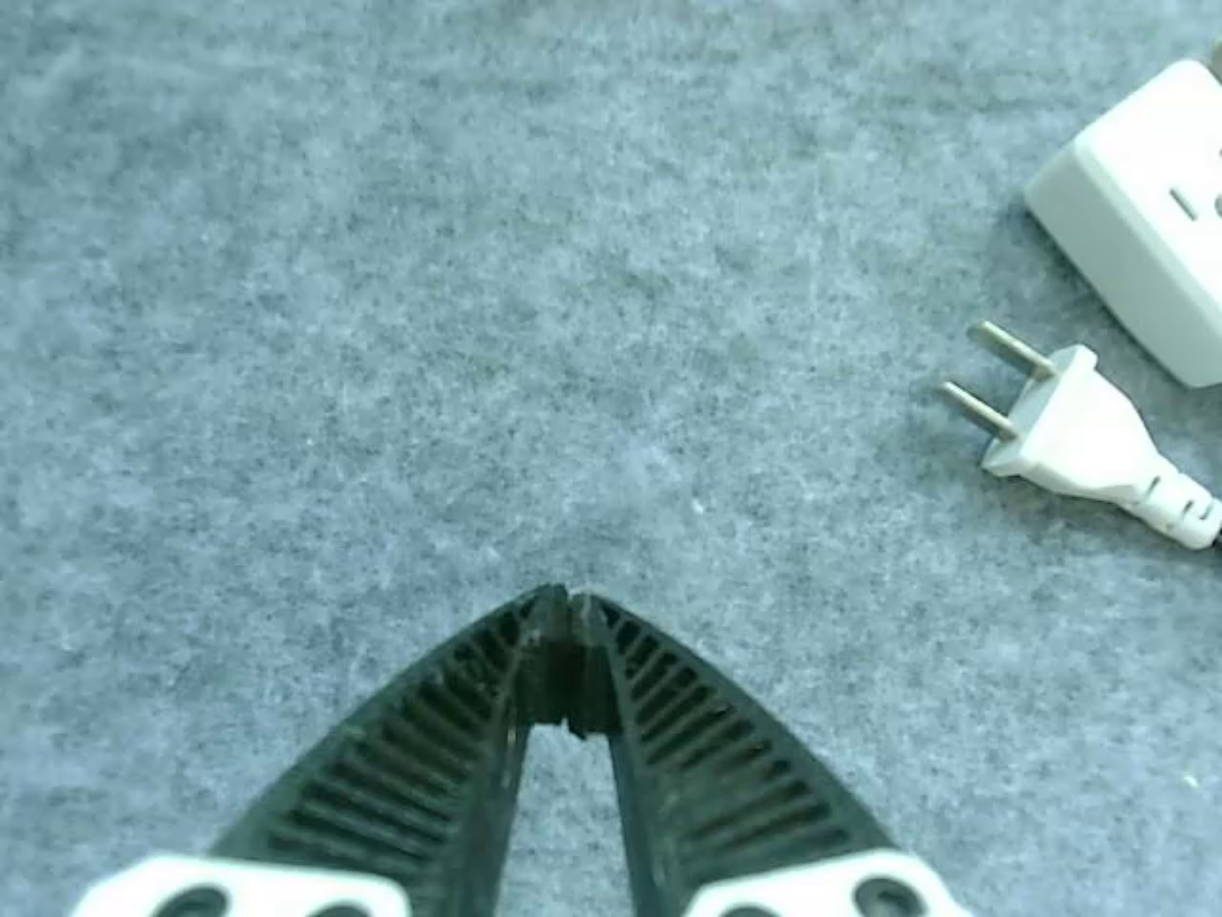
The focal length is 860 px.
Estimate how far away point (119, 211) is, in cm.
15.4
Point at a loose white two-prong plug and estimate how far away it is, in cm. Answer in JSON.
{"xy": [1070, 436], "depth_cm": 14.0}
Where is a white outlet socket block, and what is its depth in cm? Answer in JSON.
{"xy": [1146, 213], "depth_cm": 13.8}
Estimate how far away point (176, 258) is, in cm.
15.3
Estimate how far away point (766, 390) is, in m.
0.152
